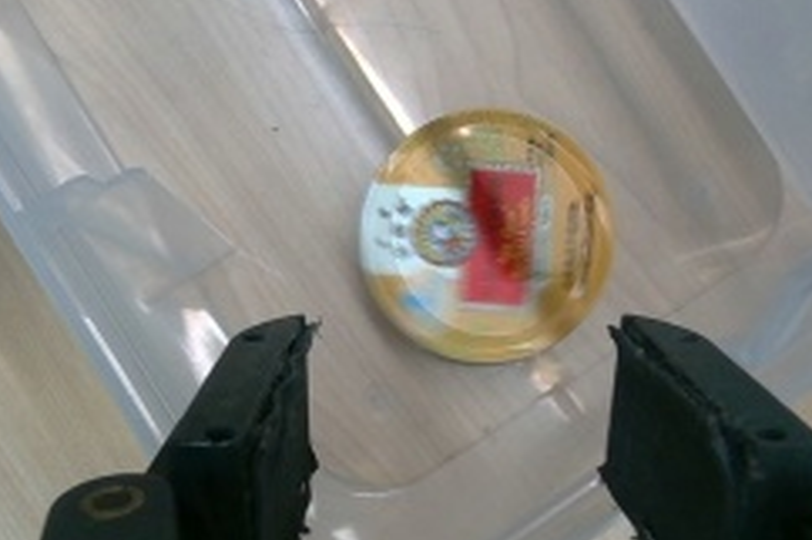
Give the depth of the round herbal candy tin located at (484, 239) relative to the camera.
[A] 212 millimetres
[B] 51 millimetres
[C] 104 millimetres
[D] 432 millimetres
[A] 212 millimetres
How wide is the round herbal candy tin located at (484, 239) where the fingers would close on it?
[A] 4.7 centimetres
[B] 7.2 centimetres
[B] 7.2 centimetres
